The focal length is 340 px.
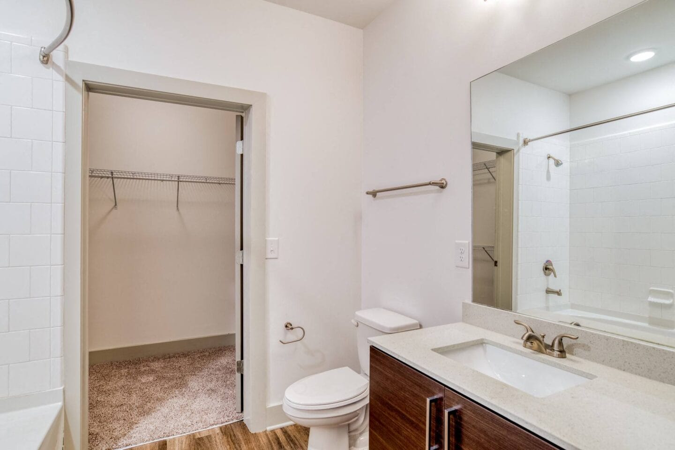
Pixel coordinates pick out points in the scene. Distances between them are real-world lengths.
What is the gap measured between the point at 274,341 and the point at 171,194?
1900 mm

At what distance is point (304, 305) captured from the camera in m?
2.19

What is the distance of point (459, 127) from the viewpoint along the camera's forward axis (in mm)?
1646

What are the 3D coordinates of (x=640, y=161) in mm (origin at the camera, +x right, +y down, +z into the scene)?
(910, -192, 1034)

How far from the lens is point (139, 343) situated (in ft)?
10.1

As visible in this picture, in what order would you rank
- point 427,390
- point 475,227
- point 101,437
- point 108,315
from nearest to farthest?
1. point 427,390
2. point 475,227
3. point 101,437
4. point 108,315

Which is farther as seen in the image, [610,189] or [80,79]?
[80,79]

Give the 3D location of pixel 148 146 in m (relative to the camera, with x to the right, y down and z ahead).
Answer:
(-1.70, -0.70, 3.09)

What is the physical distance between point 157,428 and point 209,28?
7.69 feet

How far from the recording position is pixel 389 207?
2.12 meters

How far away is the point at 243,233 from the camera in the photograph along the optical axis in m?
2.15

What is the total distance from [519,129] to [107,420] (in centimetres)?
279

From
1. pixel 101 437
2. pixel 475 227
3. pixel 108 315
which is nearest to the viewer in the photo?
pixel 475 227

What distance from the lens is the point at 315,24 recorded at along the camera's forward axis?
2.23 m

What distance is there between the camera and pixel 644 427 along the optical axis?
0.72 meters

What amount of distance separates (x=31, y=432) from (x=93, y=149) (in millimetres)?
2302

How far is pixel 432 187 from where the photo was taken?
1784 mm

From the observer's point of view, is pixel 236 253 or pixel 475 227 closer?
pixel 475 227

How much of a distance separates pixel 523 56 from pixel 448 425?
4.48 feet

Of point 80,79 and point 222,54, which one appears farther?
point 222,54

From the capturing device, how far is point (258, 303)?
2.04 meters

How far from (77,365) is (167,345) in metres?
1.65

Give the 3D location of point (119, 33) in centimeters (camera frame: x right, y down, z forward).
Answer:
(-110, -97, 173)
